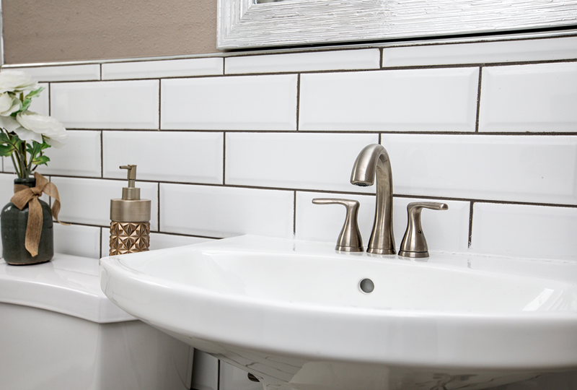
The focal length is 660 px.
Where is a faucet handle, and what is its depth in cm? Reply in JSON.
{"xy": [416, 230], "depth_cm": 99.2}
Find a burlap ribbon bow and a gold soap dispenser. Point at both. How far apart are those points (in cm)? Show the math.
Burlap ribbon bow: at (35, 209), depth: about 120.7 cm
Gold soap dispenser: at (130, 219), depth: about 112.5 cm
Difference in the image plane: about 19.3 cm
Depth difference = 120.7 - 112.5 = 8.2 cm
Total distance = sqrt(difference in the image plane^2 + depth difference^2) = sqrt(19.3^2 + 8.2^2) = 21.0 cm
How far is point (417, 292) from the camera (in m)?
0.930
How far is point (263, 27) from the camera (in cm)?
114.5
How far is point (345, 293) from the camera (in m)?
0.967
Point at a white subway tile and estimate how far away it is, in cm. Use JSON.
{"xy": [391, 100], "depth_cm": 106.7}
